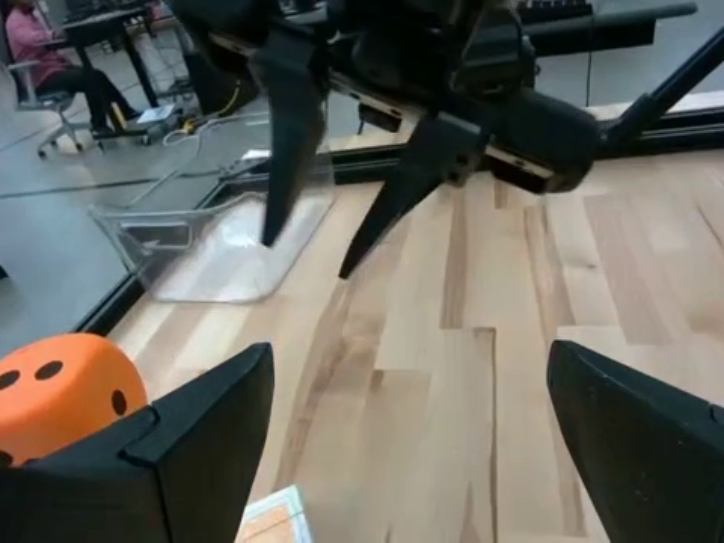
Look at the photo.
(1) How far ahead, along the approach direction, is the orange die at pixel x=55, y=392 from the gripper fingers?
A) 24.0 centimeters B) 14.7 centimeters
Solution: B
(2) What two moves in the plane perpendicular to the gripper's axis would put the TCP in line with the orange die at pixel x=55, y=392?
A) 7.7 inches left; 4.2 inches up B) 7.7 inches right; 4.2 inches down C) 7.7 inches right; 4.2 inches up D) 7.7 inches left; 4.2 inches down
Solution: D
